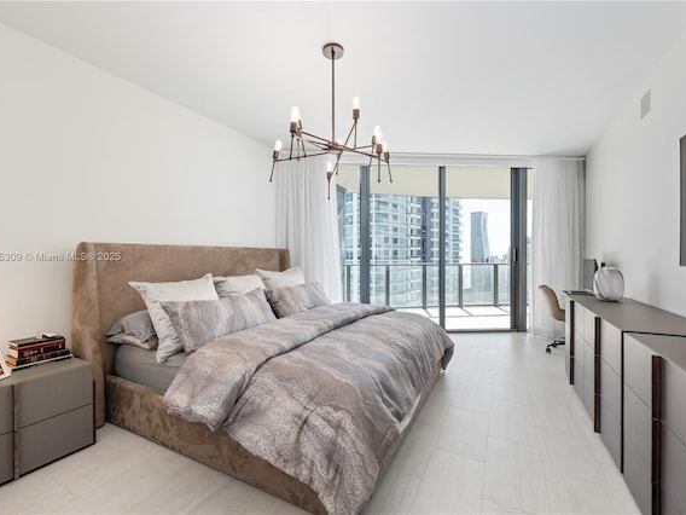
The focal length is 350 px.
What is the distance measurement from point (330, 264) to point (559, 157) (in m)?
3.51

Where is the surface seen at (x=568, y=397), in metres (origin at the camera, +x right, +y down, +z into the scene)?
(1.92, 1.19, 2.94)

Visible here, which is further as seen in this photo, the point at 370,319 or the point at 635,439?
the point at 370,319

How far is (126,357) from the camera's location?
2.53m

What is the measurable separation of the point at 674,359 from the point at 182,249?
344 centimetres

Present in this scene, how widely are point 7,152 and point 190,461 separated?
2.20 meters

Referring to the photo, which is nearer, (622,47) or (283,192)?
(622,47)

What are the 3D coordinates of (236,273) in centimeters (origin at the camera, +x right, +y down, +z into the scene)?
(-116, 18, 388)

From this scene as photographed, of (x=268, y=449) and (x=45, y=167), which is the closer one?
(x=268, y=449)

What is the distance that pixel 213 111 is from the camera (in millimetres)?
3543

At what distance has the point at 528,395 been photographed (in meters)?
2.98

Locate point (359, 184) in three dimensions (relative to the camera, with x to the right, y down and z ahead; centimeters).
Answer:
(24, -107, 512)

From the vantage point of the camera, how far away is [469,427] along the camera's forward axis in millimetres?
2471

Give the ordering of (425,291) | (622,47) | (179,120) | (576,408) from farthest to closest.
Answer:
1. (425,291)
2. (179,120)
3. (576,408)
4. (622,47)

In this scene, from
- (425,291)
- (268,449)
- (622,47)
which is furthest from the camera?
(425,291)

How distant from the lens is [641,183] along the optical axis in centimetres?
293

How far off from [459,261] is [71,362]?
4.97m

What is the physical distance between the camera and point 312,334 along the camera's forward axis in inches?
94.9

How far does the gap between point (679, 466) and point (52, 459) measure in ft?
10.3

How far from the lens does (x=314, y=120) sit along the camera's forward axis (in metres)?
3.65

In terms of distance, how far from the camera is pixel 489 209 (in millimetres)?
5409

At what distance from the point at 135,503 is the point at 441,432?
1.82 m

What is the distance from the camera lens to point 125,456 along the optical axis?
2187mm
